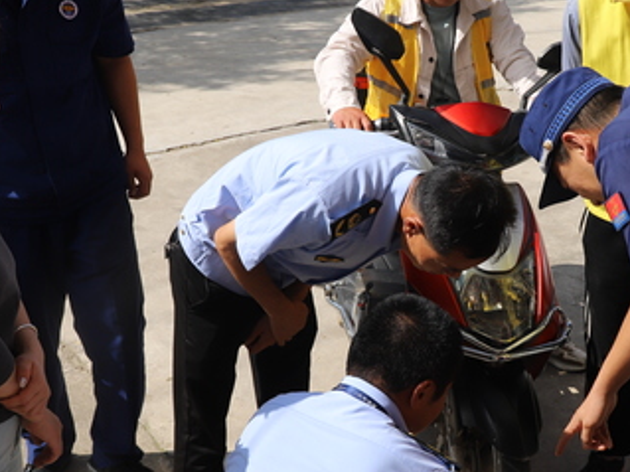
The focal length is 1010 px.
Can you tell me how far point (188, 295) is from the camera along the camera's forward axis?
9.38 ft

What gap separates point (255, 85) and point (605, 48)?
5627 mm

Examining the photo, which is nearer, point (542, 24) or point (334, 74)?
point (334, 74)

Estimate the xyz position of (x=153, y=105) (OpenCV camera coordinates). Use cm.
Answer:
(-120, -99, 789)

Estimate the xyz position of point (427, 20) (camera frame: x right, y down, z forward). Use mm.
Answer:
(399, -764, 3551)

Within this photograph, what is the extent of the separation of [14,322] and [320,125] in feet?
16.4

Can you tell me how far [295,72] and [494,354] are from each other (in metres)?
6.33

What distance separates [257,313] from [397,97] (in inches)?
43.4

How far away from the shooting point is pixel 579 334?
14.9 feet

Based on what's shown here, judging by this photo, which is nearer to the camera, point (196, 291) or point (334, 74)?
point (196, 291)

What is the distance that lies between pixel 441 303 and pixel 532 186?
3427mm

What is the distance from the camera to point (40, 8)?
10.1 feet

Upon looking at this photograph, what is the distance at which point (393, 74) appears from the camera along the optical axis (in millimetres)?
3546

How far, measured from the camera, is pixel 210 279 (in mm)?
2809

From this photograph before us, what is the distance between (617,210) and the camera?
1909mm

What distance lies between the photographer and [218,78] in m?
8.76

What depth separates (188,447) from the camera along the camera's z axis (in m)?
3.00

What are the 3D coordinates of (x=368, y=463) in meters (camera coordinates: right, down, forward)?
(0.10, 0.42, 1.89)

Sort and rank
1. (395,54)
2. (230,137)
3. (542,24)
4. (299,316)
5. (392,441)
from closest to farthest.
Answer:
1. (392,441)
2. (299,316)
3. (395,54)
4. (230,137)
5. (542,24)

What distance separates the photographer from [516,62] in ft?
11.8

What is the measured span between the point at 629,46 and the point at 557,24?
7856 millimetres

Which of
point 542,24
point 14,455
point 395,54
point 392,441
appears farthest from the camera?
point 542,24

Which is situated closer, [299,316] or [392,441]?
[392,441]
